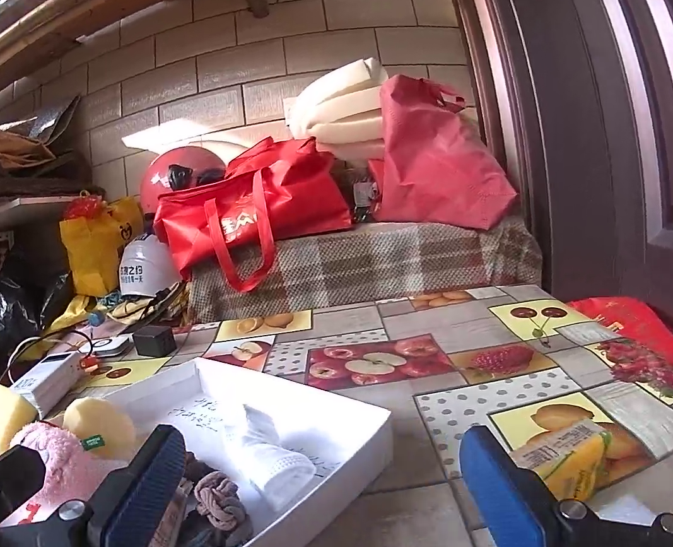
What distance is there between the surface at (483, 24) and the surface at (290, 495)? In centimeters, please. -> 102.2
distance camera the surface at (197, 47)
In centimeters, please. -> 102.9
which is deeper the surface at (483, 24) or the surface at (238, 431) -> surface at (483, 24)
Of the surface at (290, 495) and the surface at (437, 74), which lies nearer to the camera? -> surface at (290, 495)
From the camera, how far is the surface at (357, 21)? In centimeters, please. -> 101.3
